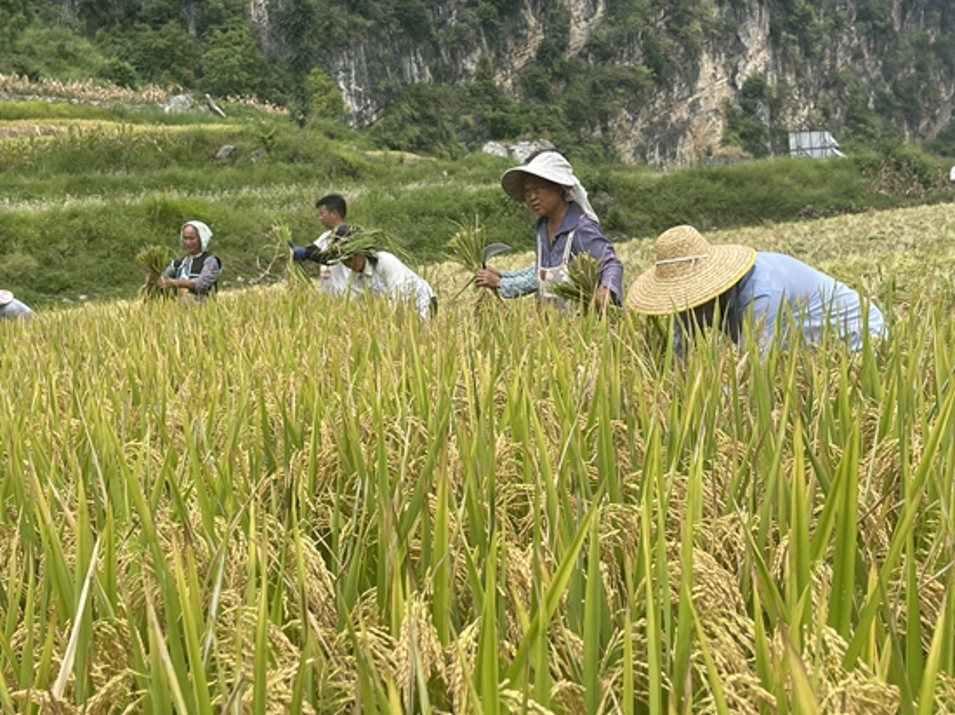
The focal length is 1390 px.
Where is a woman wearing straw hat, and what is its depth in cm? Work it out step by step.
Position in the image: (747, 292)
Edge pixels: (641, 275), (882, 320)
Apparent span = sqrt((882 - 641)**2 + (320 - 275)**2) = 245 px
Physical span ~ 78.8 cm
Depth = focal length * physical span / apparent span = 1390 * 78.8 / 245 = 447.1 cm
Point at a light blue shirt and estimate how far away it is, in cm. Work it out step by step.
Position in the image: (794, 299)
Edge pixels: (679, 314), (881, 311)
Apparent span = sqrt((881 - 679)**2 + (314 - 311)**2) = 202 px
Physical span ~ 65.1 cm
Depth = focal length * physical span / apparent span = 1390 * 65.1 / 202 = 448.0 cm
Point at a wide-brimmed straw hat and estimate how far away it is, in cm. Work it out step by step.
Position in the image: (688, 273)
Edge pixels: (627, 299), (749, 247)
Apparent span = sqrt((749 - 627)**2 + (299 - 247)**2) = 133 px
Physical span ~ 42.3 cm
Depth = focal length * physical span / apparent span = 1390 * 42.3 / 133 = 442.1 cm
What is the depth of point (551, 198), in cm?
551.4
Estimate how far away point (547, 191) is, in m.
5.499
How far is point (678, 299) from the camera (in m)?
4.316
